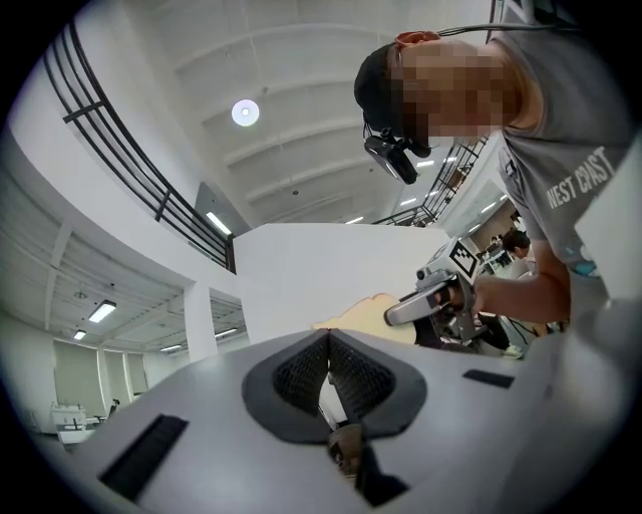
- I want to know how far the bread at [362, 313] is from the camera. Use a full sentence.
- The distance from the camera to the bread at [362, 313] is 0.20 meters.
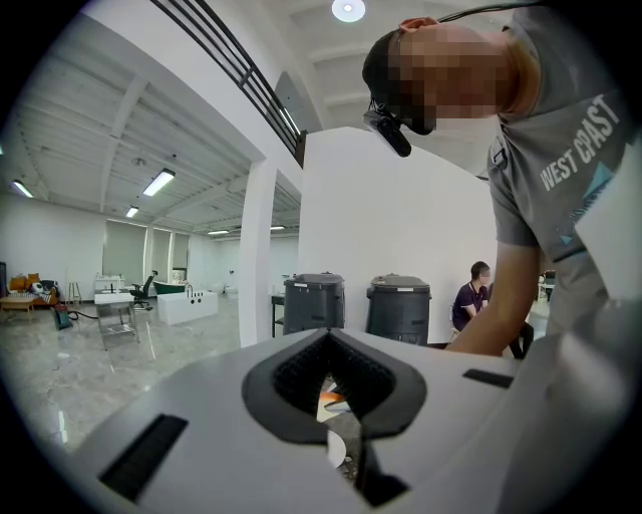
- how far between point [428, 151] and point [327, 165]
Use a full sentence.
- The actual distance between point [428, 151] and point [327, 165] is close to 5.71 meters.
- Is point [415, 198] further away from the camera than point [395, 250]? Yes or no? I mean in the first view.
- Yes.
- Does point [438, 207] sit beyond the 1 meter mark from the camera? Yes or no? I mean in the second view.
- Yes.
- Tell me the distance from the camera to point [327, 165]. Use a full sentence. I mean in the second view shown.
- The camera sees point [327, 165] at a depth of 2.32 meters.
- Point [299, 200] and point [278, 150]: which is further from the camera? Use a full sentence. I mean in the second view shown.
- For point [299, 200] versus point [278, 150], the deeper object is point [299, 200].
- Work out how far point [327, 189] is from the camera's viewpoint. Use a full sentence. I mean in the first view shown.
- The camera's distance to point [327, 189] comes out to 5.89 meters.
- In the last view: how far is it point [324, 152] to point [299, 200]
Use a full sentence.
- Point [299, 200] lies at a distance from point [324, 152] of about 0.97 meters.
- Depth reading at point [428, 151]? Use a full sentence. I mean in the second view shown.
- Relative to the camera, point [428, 151] sits at a depth of 4.74 meters.
